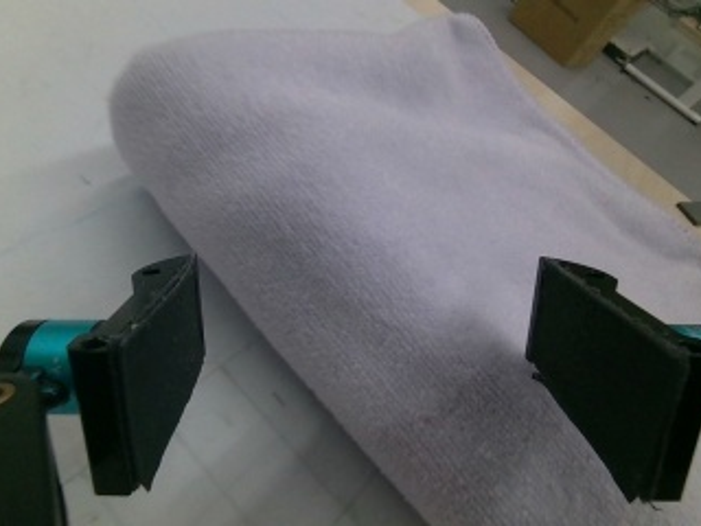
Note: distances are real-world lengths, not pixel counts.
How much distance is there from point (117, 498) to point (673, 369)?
0.11 m

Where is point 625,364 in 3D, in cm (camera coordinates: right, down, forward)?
(4.1, 1.5, 7.4)

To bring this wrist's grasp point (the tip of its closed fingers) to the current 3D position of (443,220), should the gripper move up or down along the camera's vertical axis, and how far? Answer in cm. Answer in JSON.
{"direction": "up", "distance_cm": 1.8}

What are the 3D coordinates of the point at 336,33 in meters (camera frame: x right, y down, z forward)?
(-0.005, -0.073, 0.152)

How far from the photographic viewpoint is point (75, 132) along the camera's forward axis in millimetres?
150

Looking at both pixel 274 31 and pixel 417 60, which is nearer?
pixel 274 31

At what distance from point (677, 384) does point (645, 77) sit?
3261mm

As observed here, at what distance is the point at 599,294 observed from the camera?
0.08m

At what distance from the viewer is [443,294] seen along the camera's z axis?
0.11 metres

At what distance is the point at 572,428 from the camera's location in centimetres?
9.2

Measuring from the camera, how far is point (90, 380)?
0.06 metres

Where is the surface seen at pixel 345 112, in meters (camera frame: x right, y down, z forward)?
(-0.002, -0.042, 0.132)

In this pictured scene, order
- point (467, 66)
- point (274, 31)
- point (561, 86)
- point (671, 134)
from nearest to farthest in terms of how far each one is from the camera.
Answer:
point (274, 31) → point (467, 66) → point (561, 86) → point (671, 134)

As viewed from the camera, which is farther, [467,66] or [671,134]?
[671,134]

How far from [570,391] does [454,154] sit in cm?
9.4

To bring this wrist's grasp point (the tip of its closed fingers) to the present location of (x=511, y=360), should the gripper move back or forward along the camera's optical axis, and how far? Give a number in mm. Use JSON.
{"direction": "back", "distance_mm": 19}

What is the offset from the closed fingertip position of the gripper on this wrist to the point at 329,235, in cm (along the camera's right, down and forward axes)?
(-0.7, -1.4, -0.7)

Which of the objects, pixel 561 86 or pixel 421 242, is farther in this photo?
pixel 561 86

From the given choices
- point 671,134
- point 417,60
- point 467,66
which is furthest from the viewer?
point 671,134

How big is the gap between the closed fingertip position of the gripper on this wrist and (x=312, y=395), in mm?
38

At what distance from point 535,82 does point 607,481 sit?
34.1 centimetres

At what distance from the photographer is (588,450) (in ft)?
0.30

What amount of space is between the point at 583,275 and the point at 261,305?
0.226 feet

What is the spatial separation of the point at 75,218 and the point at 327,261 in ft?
0.26

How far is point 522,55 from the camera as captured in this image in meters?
2.23

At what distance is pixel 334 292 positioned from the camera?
10.6 cm

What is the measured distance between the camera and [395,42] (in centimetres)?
17.2
